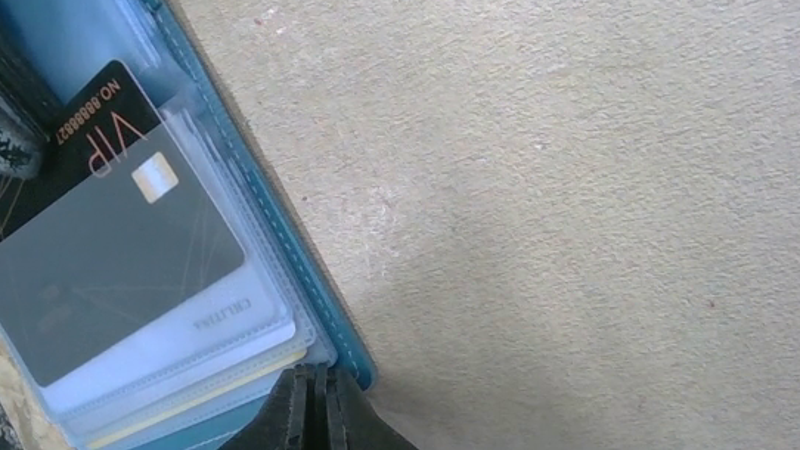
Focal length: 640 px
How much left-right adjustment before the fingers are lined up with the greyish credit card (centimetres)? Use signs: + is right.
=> -5.6
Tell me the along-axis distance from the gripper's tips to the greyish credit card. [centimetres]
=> 3.5
